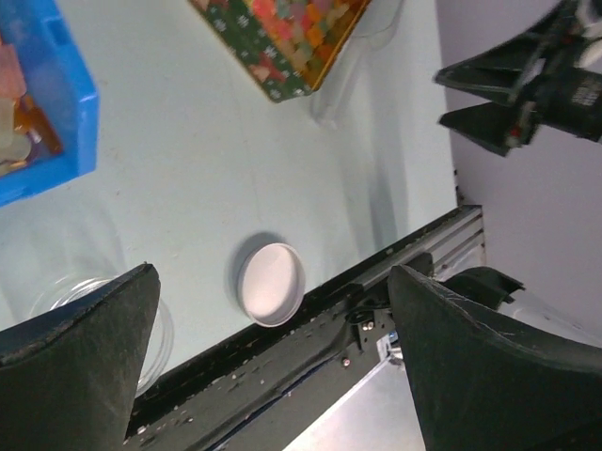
Next, the distance between the spot at pixel column 420, row 359 and the spot at pixel column 12, row 427. I need it in inches.
=> 3.9
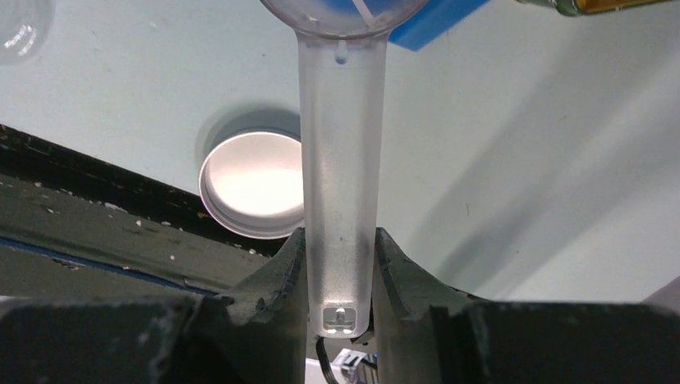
Next, the distance between the spot at pixel column 120, row 243 and the spot at pixel column 243, row 245. I need it in inches.
=> 3.5
